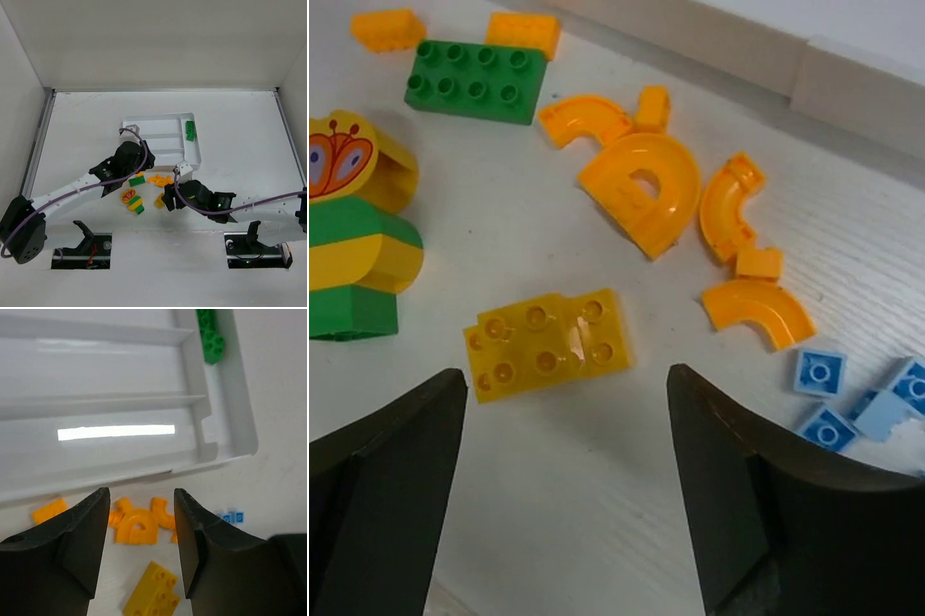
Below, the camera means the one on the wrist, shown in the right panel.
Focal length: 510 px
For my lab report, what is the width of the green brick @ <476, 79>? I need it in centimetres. 3.2
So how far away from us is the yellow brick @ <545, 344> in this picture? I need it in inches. 7.0
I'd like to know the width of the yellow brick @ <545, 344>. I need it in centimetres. 3.1
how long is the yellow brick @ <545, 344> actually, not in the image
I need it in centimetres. 6.0
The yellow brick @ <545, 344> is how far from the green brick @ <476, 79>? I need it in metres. 0.128
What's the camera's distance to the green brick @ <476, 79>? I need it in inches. 8.8
